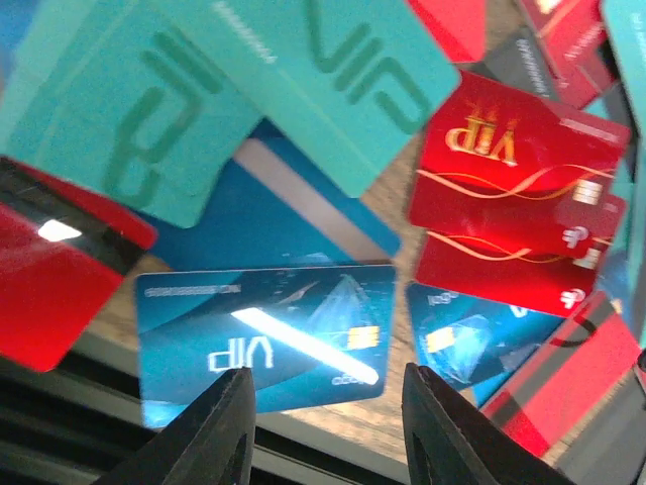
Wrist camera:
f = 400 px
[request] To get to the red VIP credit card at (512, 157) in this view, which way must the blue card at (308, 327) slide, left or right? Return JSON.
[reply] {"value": "right"}
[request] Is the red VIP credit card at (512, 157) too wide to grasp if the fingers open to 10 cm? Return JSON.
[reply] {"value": false}
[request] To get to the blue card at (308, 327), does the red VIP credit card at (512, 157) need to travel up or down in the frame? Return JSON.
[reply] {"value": "down"}
